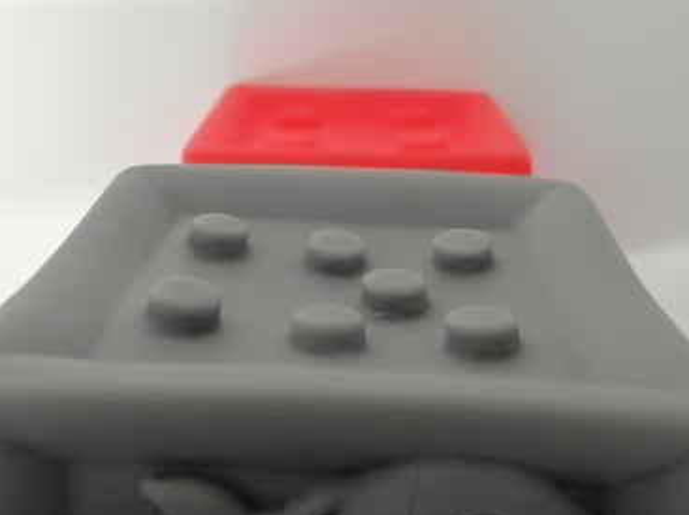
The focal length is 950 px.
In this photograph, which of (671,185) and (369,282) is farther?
(671,185)

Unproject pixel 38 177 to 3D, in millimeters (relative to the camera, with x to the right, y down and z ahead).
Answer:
(-64, -17, 201)

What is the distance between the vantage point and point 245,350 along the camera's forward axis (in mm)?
76

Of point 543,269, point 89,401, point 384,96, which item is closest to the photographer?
point 89,401

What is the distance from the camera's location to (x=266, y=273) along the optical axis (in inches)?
3.48

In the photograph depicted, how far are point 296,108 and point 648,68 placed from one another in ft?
0.239

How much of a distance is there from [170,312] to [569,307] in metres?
0.034

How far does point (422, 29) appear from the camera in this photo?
7.41 inches

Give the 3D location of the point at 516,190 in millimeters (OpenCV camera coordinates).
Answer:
(19, -7, 106)

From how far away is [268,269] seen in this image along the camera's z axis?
0.293ft

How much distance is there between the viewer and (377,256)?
3.68 inches

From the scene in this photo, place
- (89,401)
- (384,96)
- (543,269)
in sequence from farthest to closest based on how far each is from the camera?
(384,96) → (543,269) → (89,401)

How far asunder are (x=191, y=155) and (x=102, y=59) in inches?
2.17

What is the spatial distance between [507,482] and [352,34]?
5.27 inches

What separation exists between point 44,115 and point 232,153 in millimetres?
66

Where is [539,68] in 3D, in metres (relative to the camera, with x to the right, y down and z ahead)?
(0.040, -0.038, 0.191)

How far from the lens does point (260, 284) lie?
0.086 metres

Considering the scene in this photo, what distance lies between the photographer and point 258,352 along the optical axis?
0.075 metres

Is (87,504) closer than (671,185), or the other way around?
(87,504)

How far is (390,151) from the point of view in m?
0.149

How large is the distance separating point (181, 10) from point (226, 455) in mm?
136

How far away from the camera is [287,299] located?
8.4 cm
